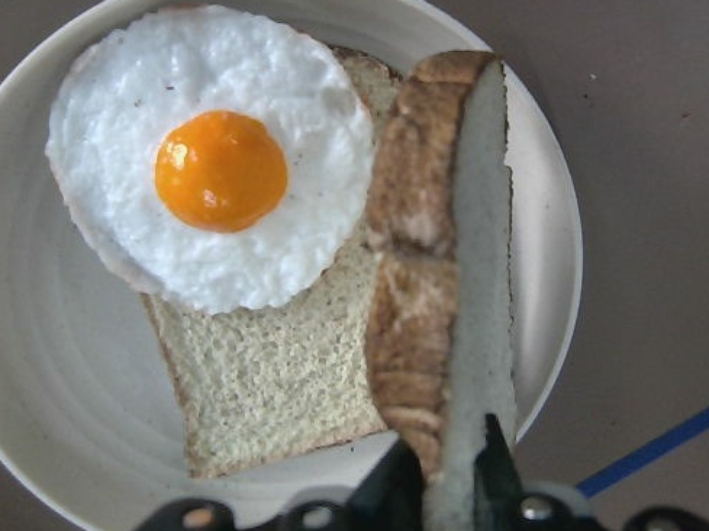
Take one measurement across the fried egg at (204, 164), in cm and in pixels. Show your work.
Physical size: about 8.8 cm
Endpoints: (171, 300), (243, 11)
Apparent size = sqrt((243 - 171)^2 + (300 - 11)^2) = 298 px
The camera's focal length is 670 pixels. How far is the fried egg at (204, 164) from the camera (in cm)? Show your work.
Depth = focal length * physical size / apparent size = 670 * 8.8 / 298 = 19.8 cm
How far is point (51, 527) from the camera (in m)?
0.240
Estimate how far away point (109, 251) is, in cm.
19.7
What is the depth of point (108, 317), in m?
0.221
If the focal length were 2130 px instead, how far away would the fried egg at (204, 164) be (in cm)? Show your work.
Depth = focal length * physical size / apparent size = 2130 * 8.8 / 298 = 62.9 cm
